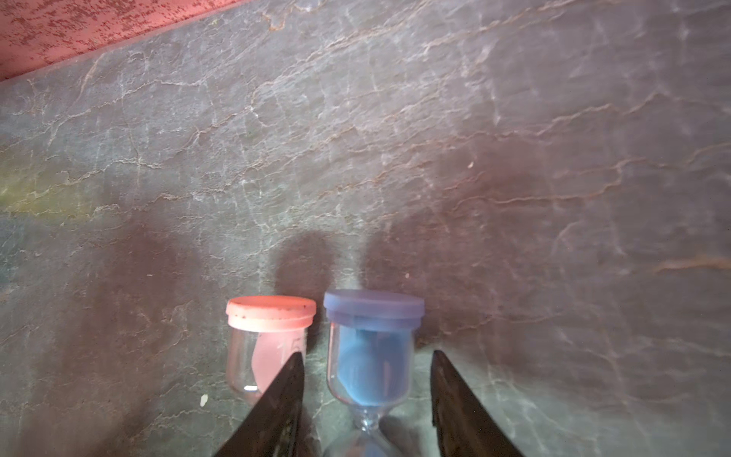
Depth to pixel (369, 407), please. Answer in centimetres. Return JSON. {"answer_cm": 10.0}
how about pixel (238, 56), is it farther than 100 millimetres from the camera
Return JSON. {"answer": true}
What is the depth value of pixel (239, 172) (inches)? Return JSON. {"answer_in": 7.2}
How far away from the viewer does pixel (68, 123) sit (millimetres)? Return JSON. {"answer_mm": 279}
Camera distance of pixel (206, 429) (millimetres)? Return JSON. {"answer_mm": 158}
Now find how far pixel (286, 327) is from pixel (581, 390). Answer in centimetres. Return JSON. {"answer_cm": 12.5}
